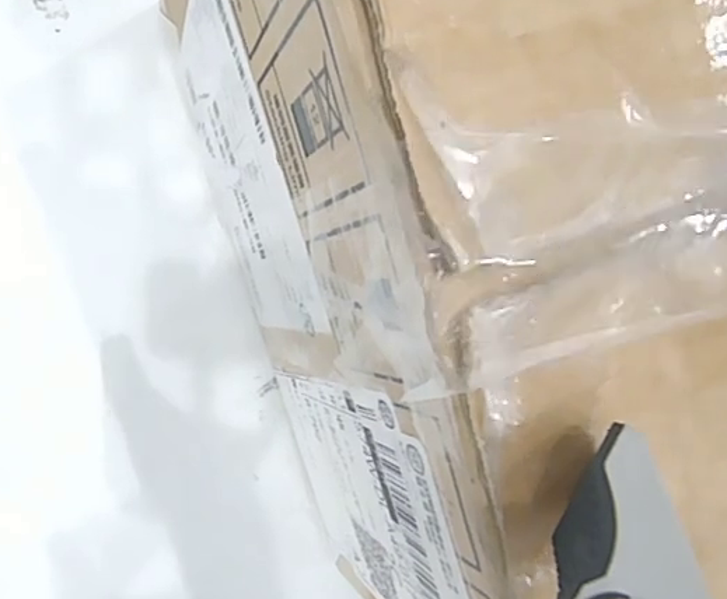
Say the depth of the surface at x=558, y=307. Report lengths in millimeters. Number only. 122
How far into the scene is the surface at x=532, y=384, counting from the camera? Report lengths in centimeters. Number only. 12.4
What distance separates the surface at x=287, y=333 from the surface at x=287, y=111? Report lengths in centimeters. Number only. 8.8
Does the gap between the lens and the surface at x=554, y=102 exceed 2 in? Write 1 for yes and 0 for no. 1
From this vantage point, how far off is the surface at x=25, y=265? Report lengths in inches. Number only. 9.3
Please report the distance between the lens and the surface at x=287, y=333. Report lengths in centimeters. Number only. 22.3
